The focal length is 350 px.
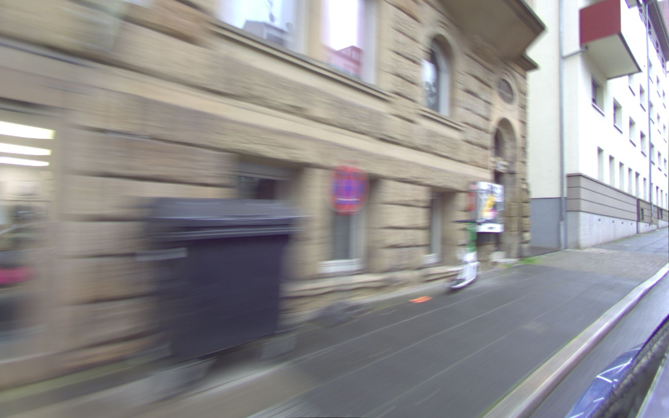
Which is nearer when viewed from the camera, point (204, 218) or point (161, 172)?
point (204, 218)

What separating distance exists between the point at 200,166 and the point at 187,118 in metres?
0.48

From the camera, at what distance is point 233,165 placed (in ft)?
14.7

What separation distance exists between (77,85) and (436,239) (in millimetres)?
6543

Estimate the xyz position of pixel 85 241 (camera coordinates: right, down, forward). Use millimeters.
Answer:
(-2117, 309, 2996)

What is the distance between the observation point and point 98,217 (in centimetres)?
306

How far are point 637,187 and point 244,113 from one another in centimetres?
2369

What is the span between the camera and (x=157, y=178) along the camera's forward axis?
3.37 meters

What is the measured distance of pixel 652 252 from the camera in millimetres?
11559

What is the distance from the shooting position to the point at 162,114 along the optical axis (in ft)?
11.2

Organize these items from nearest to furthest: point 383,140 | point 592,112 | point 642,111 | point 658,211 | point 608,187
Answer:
point 383,140 < point 592,112 < point 608,187 < point 642,111 < point 658,211

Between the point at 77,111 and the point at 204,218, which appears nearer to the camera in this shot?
the point at 204,218

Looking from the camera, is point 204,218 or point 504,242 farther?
point 504,242

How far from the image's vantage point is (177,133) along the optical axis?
3475mm

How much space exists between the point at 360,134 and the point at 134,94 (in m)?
3.08

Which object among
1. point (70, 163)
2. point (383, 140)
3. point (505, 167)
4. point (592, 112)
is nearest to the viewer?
point (70, 163)

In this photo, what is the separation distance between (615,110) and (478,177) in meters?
13.5

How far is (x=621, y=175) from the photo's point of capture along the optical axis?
16645 millimetres

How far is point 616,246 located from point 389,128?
1255cm

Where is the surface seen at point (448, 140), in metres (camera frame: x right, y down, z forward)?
(2.36, -1.23, 6.89)

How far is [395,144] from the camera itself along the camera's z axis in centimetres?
590

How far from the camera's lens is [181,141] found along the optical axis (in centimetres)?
353

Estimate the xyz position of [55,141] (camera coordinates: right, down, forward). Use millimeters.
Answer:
(-2248, -504, 2838)
